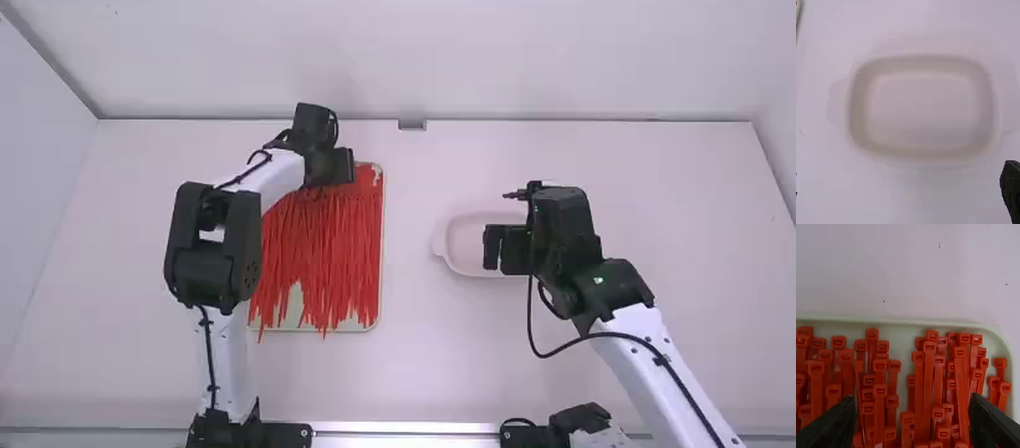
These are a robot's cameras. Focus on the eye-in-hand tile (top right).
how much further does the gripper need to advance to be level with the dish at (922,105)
200 mm.
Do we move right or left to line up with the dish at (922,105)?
Right.
